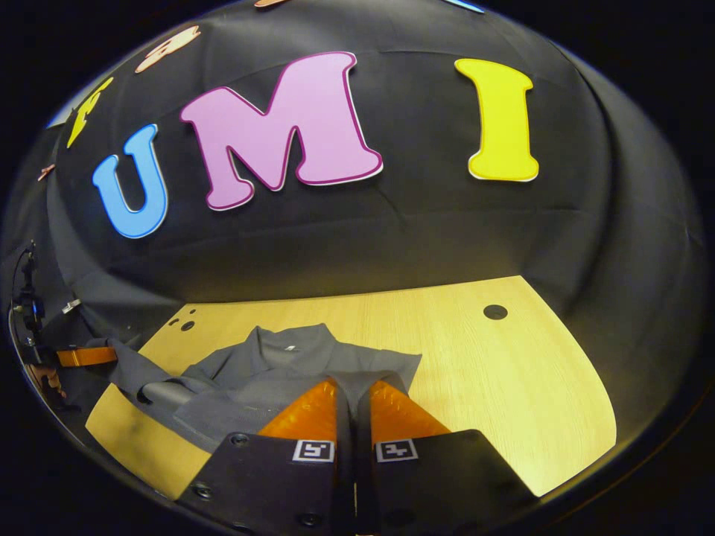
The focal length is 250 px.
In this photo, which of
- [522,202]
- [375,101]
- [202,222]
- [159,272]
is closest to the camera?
[375,101]

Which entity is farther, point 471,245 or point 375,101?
point 471,245

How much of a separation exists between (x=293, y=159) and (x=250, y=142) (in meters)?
0.092

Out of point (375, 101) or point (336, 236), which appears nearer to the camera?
point (375, 101)

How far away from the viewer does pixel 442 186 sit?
398mm

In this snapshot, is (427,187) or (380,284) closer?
(427,187)

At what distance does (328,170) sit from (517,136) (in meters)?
0.371

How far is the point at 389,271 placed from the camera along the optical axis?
1.814 ft

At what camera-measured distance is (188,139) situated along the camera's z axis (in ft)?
1.052

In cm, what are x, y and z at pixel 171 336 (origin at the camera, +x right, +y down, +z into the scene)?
(-57.2, 23.8, 54.5)

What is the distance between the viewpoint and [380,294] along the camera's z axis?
607mm

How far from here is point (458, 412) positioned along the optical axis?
0.874 ft

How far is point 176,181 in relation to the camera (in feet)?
1.235

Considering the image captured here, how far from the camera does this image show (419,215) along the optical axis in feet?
1.459

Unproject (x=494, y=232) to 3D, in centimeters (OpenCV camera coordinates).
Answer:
(30.4, -9.0, 46.2)

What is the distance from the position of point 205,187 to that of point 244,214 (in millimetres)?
113

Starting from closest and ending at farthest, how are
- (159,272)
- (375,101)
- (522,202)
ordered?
(375,101)
(522,202)
(159,272)

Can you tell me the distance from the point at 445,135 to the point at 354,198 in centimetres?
21.4

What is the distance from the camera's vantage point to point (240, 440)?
0.058 metres

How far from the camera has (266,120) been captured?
1.038 feet

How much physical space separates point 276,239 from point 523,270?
631mm

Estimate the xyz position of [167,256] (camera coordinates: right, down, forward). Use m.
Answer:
(-0.533, -0.042, 0.516)

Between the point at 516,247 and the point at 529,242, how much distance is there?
0.042 m
